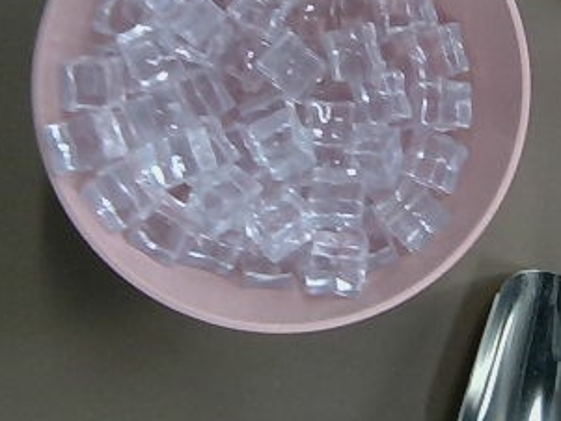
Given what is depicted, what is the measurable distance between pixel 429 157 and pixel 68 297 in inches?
7.53

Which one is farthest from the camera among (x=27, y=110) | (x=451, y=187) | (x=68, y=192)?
(x=27, y=110)

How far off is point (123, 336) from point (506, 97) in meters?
0.22

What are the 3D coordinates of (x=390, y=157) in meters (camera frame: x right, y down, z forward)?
(0.051, -0.024, 0.396)

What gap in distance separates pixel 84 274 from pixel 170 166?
0.10m

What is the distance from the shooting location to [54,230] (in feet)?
1.46

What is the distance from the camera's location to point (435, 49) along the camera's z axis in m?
0.40

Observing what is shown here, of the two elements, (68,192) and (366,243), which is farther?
(366,243)

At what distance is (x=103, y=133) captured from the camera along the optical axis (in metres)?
0.36

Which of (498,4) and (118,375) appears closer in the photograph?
(498,4)

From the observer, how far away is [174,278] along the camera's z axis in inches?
14.78

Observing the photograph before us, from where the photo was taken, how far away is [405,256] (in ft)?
1.25

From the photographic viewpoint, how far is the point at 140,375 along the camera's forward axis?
45.3 cm

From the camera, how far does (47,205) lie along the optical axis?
44.3 cm

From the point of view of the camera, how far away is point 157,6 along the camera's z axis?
37.4 cm

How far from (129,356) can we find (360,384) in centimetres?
11.8

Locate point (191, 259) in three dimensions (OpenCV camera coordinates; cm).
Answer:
(-3.8, 2.1, 38.5)

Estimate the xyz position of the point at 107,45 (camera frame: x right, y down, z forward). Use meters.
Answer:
(-0.072, -0.069, 0.367)

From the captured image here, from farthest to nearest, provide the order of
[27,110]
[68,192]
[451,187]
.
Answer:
[27,110] > [451,187] > [68,192]

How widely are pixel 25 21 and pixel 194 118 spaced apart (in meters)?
0.12

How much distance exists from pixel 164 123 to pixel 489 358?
0.659 ft

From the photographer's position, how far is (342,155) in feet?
1.29

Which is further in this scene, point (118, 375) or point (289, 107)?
point (118, 375)
